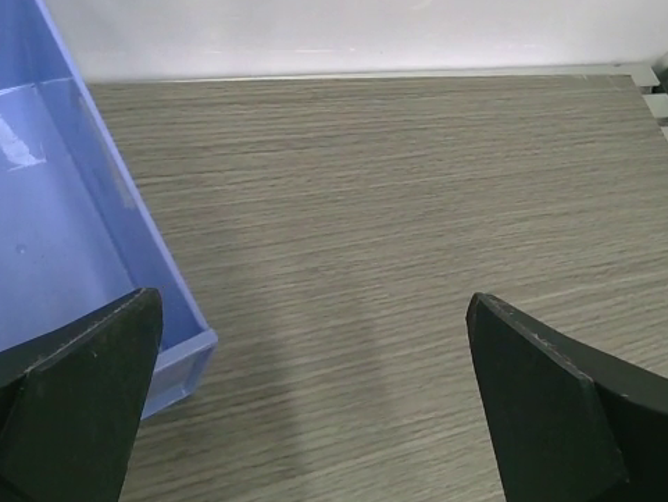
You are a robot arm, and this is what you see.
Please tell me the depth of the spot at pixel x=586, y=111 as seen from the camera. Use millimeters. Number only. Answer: 365
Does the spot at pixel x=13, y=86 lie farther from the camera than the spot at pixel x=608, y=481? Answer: Yes.
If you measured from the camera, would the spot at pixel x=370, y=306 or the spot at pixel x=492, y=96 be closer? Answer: spot at pixel x=370, y=306
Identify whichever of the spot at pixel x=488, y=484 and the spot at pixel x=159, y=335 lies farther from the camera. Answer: spot at pixel x=488, y=484
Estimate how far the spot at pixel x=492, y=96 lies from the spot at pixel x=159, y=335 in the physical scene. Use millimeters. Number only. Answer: 272
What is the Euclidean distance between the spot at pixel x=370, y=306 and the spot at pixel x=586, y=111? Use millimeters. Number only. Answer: 222
